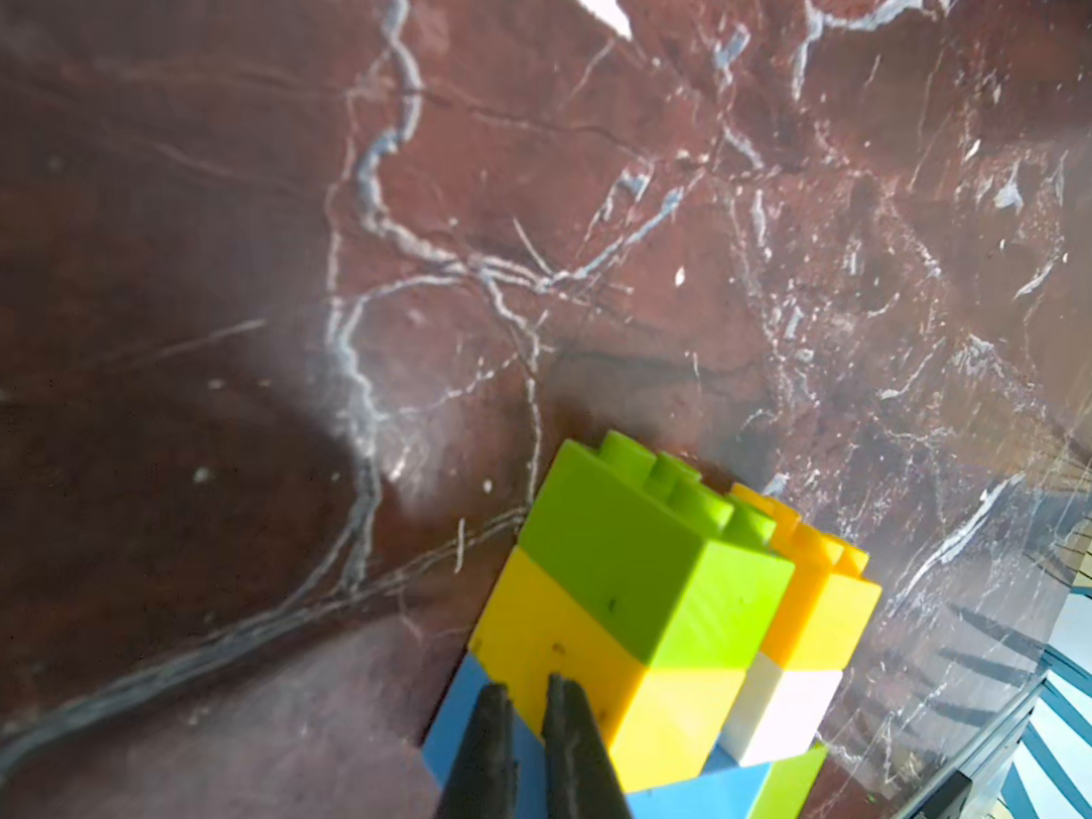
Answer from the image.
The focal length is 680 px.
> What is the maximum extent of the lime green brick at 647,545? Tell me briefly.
I'd say 43 millimeters.
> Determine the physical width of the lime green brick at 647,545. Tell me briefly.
Roughly 26 millimeters.
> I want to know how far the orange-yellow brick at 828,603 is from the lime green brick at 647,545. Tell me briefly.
It's about 54 millimeters.
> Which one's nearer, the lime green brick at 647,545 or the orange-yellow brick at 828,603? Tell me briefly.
Should be the lime green brick.
